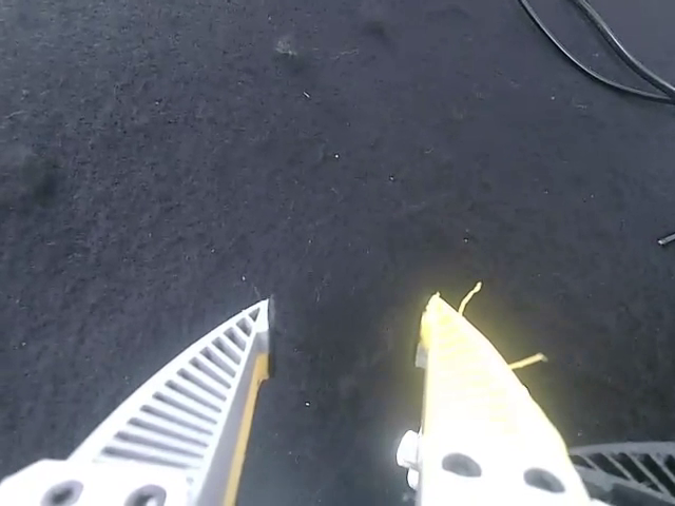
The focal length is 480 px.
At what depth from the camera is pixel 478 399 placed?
0.091 m

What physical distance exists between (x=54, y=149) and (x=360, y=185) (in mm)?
136

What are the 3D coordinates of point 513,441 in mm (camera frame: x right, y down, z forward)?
(32, 33, 81)

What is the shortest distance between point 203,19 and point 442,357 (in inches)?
9.22

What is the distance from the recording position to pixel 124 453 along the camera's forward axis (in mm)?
77

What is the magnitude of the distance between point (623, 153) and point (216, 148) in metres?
0.220

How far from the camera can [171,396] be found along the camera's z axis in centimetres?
9.0

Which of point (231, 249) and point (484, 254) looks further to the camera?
point (484, 254)

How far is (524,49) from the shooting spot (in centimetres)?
29.2

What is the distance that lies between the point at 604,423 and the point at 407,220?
4.59 inches

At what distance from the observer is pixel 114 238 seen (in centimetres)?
19.6

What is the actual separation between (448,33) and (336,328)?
0.646 feet

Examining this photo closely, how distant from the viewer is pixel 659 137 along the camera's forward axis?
27.6cm

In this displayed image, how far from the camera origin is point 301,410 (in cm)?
18.0

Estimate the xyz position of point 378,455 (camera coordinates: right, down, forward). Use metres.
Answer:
(0.020, 0.078, 0.178)

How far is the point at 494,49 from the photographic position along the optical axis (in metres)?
0.287

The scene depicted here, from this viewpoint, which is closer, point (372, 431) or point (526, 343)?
point (372, 431)

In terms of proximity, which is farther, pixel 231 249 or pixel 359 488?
pixel 231 249

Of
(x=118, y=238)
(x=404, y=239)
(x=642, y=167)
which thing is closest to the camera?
(x=118, y=238)

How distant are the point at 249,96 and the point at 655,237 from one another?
0.713ft

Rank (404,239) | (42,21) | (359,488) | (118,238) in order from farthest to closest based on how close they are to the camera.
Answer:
(42,21) → (404,239) → (118,238) → (359,488)

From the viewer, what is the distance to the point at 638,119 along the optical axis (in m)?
0.280

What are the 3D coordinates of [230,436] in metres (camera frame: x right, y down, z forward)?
(-0.017, 0.034, 0.087)
